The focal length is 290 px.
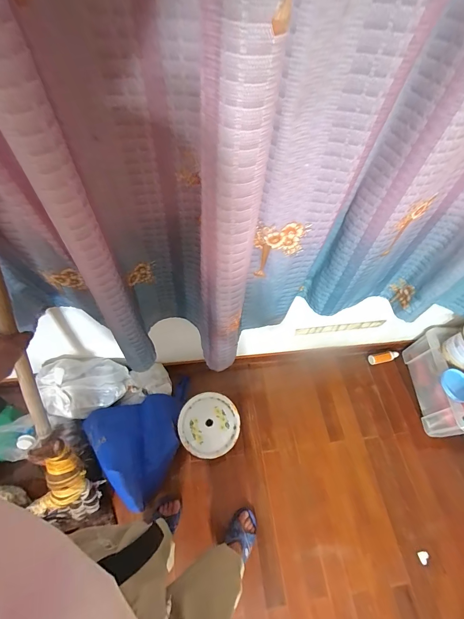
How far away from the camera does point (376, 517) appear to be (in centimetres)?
102.2

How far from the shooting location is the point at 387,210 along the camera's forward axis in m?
0.489

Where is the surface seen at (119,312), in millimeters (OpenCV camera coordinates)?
(-196, 5, 504)

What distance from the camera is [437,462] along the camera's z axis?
120.6 centimetres

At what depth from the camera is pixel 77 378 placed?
38.73 inches

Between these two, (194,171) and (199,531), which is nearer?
(194,171)

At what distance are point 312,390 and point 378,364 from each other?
1.079ft

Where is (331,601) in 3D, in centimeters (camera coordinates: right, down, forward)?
(32.4, 95.0, 94.1)

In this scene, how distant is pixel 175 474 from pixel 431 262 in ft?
3.381

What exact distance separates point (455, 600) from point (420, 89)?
1455mm

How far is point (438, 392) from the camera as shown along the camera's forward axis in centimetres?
121.7

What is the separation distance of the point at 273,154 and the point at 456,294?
2.327 feet

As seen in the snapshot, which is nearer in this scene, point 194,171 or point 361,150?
point 361,150

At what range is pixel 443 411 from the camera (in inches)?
44.06

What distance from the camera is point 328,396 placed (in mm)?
1265

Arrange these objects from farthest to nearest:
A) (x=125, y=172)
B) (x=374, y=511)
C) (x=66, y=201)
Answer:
(x=374, y=511) > (x=125, y=172) > (x=66, y=201)

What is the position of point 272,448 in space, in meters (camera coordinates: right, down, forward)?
(0.160, 0.552, 1.146)

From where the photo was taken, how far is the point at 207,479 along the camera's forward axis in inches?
43.73

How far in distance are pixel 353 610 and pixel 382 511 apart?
0.304 m

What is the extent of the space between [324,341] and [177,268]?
850mm

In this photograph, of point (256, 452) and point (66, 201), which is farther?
point (256, 452)

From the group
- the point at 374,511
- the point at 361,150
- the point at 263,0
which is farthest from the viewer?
the point at 374,511

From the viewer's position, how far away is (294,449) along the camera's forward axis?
1139mm
